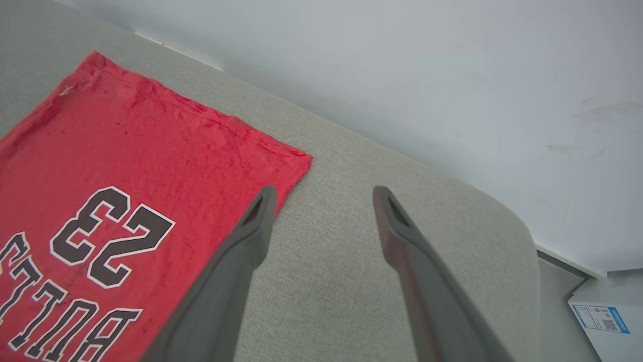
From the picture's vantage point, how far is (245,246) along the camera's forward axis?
7.6cm

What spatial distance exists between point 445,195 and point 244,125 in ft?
1.003

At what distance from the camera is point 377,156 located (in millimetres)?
367

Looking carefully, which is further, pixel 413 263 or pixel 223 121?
pixel 223 121

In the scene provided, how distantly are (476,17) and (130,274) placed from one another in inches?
20.21

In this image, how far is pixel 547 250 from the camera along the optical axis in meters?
0.670

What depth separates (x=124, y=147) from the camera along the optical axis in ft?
0.947

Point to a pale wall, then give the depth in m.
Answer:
[402, 75], 0.432 m

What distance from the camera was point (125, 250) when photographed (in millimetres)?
242

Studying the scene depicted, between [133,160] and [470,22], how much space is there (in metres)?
0.472

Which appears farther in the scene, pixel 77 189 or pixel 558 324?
pixel 558 324

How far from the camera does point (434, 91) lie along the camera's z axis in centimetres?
43.2

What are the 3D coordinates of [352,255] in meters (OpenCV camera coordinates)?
(0.039, 0.089, 0.285)

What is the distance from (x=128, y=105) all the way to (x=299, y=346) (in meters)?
0.358

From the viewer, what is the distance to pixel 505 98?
1.284ft

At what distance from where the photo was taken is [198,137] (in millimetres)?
314

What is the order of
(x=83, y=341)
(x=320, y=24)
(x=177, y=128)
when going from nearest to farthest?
(x=83, y=341) < (x=177, y=128) < (x=320, y=24)

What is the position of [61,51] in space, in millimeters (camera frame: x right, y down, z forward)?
(-387, -191, 345)
